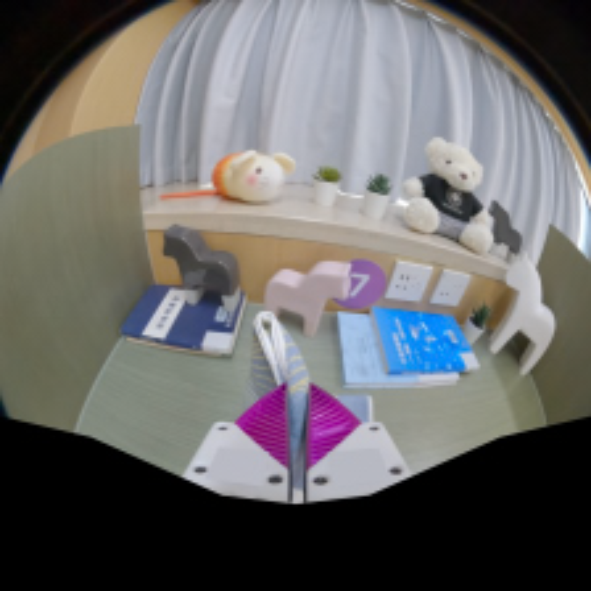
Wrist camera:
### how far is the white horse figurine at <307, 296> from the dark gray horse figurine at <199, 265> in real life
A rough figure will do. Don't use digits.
one hundred ninety-two millimetres

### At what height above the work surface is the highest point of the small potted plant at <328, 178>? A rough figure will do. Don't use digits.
two hundred eighty-five millimetres

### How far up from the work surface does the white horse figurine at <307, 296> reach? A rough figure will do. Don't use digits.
one hundred forty-nine millimetres

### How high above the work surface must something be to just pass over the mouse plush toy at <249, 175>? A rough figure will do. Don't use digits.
three hundred millimetres

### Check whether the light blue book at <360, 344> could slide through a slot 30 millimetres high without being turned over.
yes

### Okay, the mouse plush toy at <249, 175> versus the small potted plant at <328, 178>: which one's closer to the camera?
the mouse plush toy

